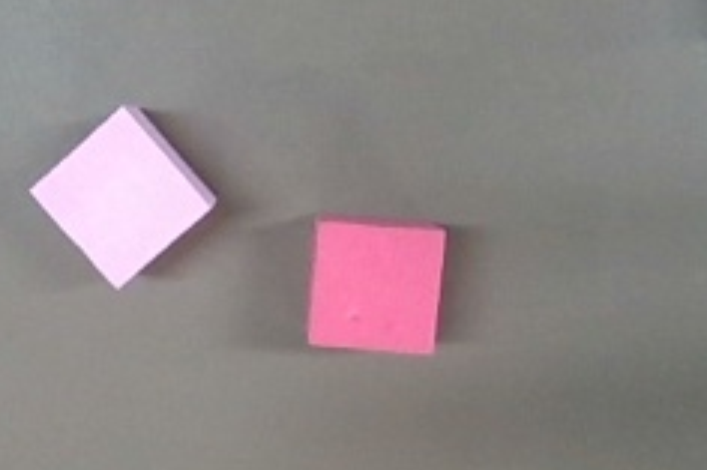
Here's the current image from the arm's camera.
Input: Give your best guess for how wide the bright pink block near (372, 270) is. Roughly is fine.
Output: Approx. 6 cm.
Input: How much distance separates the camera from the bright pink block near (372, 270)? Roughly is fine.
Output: Approx. 55 cm.
